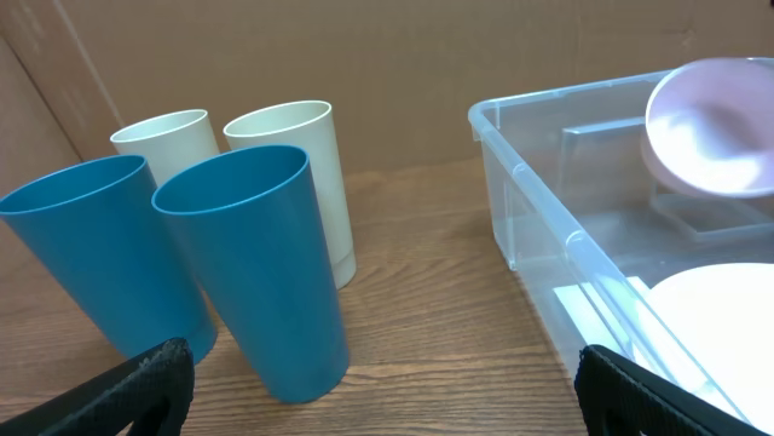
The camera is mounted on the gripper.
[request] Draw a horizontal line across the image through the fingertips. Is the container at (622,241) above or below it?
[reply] above
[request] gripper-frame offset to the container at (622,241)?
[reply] 221 mm right, then 108 mm down, then 251 mm forward
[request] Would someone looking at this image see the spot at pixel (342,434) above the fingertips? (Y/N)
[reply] N
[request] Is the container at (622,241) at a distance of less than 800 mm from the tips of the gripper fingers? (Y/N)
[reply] Y
